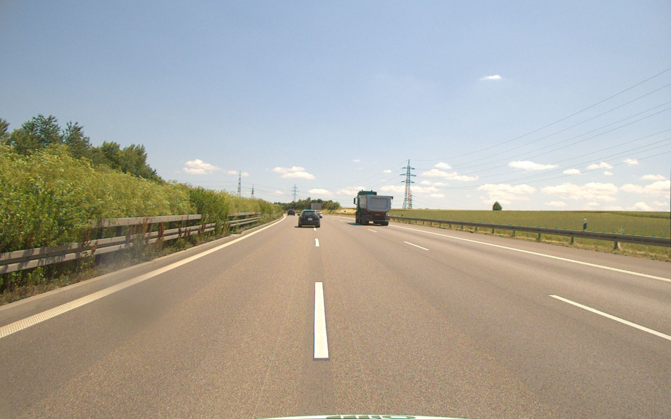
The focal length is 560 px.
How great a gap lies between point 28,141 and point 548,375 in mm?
67575

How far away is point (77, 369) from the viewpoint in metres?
5.53

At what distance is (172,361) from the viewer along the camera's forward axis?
5813 mm

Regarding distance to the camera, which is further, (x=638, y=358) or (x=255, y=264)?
(x=255, y=264)

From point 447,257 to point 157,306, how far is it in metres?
12.1

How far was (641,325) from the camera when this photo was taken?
7.92 meters

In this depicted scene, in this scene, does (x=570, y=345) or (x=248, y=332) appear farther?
(x=248, y=332)

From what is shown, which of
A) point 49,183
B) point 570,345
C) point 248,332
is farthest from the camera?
point 49,183

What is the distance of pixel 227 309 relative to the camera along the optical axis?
29.2 ft

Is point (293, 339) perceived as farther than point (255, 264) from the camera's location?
No

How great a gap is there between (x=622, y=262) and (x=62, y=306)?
16.9m

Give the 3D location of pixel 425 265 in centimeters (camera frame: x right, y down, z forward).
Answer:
(241, 164, 1619)

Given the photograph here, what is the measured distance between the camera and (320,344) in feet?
22.3

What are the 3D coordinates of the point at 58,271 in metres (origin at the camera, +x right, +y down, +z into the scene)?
(-5.47, 1.22, 10.93)

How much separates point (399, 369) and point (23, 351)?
4.10 meters

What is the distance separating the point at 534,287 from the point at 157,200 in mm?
12443

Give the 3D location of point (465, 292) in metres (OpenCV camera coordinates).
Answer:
(2.43, 1.60, 11.00)

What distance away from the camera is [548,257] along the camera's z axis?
20.1 metres

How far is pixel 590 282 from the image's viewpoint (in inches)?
503

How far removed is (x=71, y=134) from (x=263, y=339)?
76.3 m

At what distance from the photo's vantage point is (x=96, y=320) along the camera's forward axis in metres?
7.80

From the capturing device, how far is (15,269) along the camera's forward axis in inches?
350

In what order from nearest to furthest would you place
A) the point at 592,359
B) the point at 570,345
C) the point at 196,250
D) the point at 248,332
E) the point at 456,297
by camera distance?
the point at 592,359, the point at 570,345, the point at 248,332, the point at 456,297, the point at 196,250
